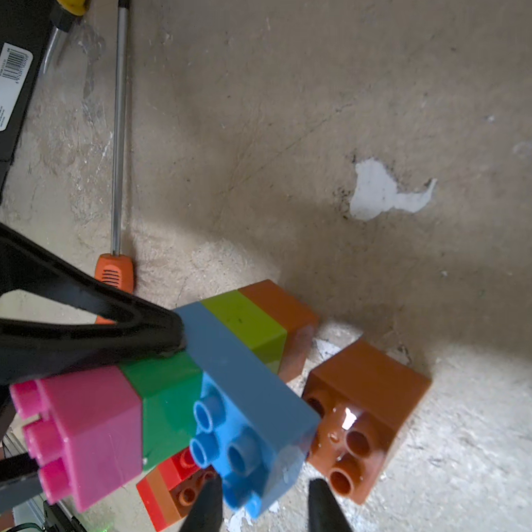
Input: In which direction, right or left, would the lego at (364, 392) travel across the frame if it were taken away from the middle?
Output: right
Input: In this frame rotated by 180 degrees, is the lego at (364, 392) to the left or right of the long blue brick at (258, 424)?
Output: left
